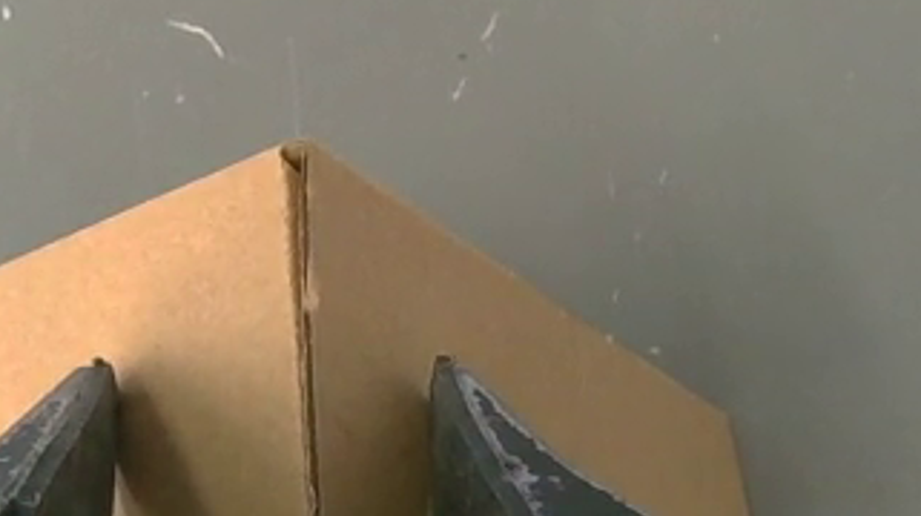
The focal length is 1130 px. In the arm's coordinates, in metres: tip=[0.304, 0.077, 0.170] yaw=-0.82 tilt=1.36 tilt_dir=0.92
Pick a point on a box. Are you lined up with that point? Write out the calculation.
Box: at (271, 308)
Going straight down, the gripper lands at: (279, 391)
Gap right in the picture: about 0.011 m
Gap up in the picture: about 0.005 m
Picture right, in the arm's axes = (cos(yaw), sin(yaw)) = (cos(-0.82), sin(-0.82)) = (0.682, -0.731)
Picture up, in the arm's axes = (-sin(yaw), cos(yaw)) = (0.731, 0.682)
Move = gap right * picture right + gap up * picture up = 0.011 * (0.682, -0.731) + 0.005 * (0.731, 0.682) = (0.011, -0.005) m
New position = tip + move = (0.304, 0.077) + (0.011, -0.005) = (0.315, 0.072) m
Distance to move = sqrt(0.011^2 + (-0.005)^2) = 0.012 m
Lined up (within 0.02 m)? 0.012 < 0.02, so yes
